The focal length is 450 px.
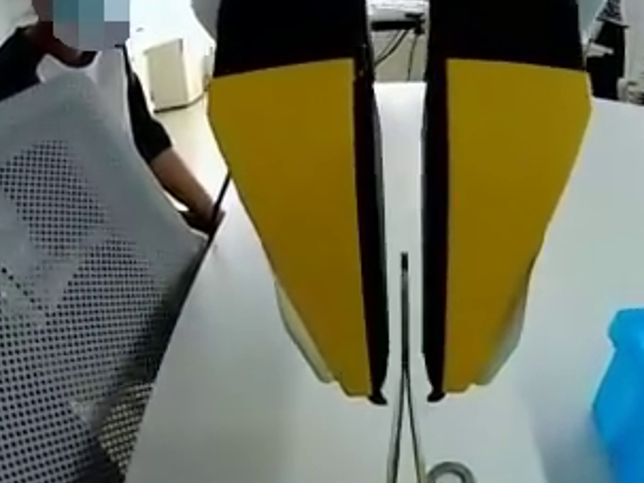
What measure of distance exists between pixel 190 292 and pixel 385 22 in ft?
2.25

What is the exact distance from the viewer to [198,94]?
432.9cm

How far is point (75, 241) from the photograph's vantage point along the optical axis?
0.738 feet

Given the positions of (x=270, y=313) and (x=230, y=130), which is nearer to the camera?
(x=230, y=130)

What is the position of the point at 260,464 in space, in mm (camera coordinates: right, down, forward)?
(-28, 87, 163)

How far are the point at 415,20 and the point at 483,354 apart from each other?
836mm

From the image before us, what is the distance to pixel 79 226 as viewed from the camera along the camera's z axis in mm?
231

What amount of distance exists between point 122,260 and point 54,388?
8.9cm

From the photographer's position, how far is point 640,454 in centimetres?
11.3

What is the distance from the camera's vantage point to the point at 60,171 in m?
0.23

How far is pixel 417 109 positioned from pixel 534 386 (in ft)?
1.56

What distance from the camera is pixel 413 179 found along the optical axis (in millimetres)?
379

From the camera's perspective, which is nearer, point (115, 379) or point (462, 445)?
point (462, 445)

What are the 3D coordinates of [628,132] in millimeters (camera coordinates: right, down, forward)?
(415, -174, 517)

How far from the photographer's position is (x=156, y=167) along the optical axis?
0.80 m

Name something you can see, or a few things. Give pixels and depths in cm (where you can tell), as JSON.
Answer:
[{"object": "tweezers", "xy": [398, 441]}, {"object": "table", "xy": [262, 441], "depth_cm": 17.3}]

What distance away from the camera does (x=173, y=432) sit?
7.12 inches

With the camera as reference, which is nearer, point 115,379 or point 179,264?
point 115,379
